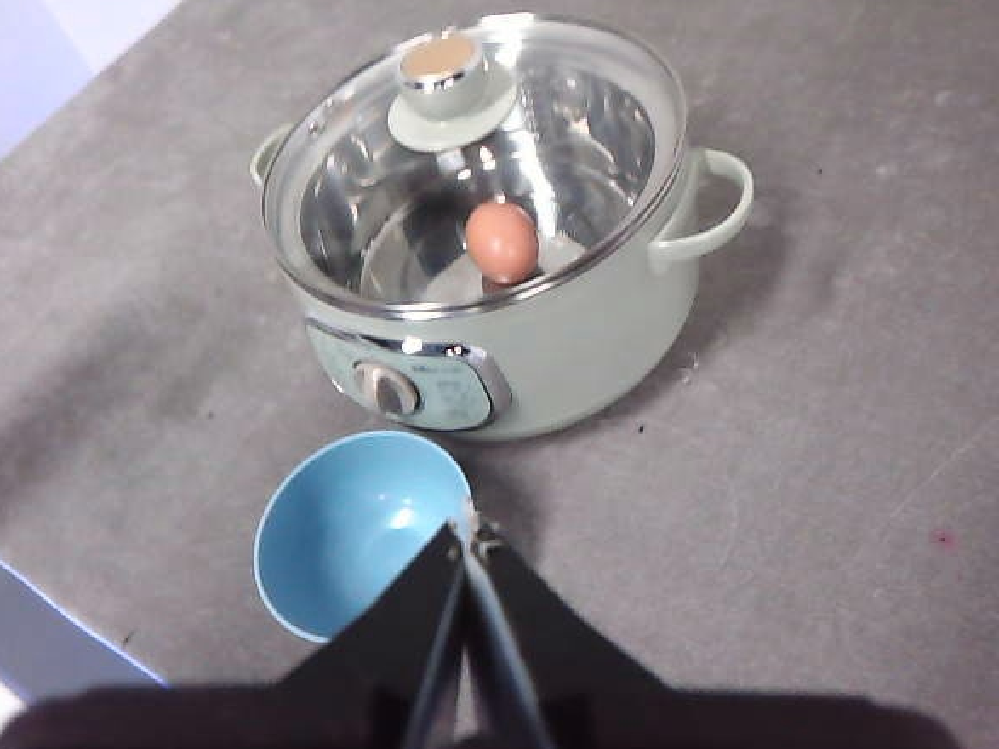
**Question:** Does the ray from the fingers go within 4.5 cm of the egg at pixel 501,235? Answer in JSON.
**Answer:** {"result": true}

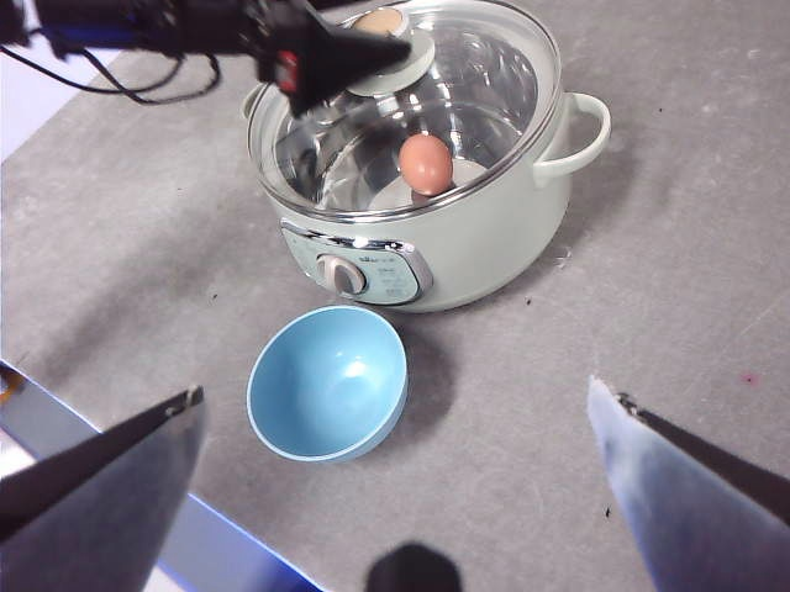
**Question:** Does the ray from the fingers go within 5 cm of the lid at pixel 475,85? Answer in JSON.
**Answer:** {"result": false}

